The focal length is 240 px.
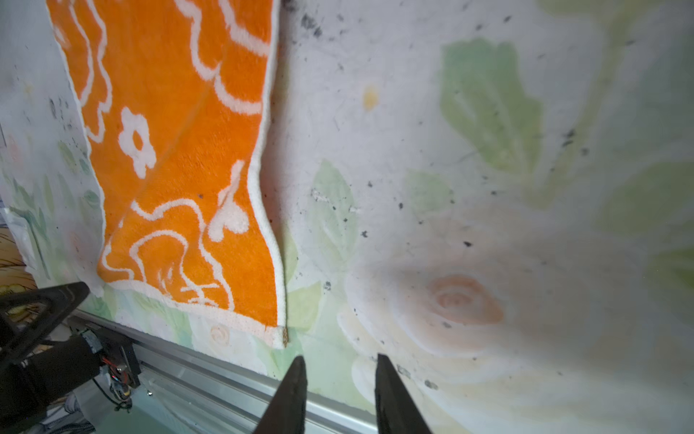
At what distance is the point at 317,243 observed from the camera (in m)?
0.141

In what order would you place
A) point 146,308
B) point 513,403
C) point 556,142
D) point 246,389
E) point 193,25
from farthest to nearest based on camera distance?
point 146,308
point 246,389
point 193,25
point 513,403
point 556,142

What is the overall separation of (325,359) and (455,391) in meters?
0.078

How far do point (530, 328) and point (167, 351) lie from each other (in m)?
0.335

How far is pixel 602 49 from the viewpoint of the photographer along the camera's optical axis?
0.074 m

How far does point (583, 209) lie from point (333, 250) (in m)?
0.105

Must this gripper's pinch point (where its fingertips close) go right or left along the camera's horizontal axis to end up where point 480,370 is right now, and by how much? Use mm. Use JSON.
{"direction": "right", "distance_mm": 68}

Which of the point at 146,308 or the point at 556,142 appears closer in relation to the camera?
the point at 556,142

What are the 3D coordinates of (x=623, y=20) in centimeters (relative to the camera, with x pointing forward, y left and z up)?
(7.1, -8.3, 5.8)

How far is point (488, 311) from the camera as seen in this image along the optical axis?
0.353 ft

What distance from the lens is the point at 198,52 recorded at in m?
0.144

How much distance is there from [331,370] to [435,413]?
6.5cm

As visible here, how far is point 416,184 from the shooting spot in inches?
4.27

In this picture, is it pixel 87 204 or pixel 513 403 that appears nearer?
pixel 513 403

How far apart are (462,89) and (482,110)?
0.011 m

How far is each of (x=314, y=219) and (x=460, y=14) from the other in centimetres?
10.2

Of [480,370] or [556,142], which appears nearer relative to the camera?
[556,142]

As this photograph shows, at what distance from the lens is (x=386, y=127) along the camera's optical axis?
4.26 inches

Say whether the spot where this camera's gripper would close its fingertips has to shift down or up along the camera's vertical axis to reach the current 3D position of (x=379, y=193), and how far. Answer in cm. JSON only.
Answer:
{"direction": "up", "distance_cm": 6.7}

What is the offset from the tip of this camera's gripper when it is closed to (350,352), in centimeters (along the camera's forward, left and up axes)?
(5.6, -0.7, -2.0)

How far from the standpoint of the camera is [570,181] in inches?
3.34

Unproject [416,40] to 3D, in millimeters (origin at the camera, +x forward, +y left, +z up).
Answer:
(95, -30, 70)

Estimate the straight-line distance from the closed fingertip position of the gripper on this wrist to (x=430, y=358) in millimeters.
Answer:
58

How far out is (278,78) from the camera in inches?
4.99

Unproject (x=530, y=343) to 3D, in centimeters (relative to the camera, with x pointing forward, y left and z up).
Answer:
(10.3, -8.1, -4.5)

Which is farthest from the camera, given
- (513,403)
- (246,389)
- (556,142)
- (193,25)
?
(246,389)

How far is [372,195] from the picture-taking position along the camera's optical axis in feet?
0.390
